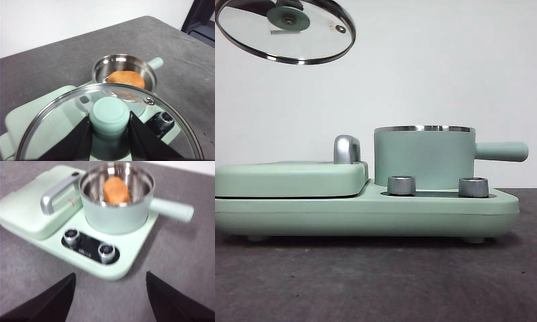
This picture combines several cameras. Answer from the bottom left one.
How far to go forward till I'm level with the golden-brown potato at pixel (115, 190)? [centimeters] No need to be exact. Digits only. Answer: 22
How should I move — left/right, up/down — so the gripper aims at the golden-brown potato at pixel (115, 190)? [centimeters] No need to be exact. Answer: right: 1, then up: 6
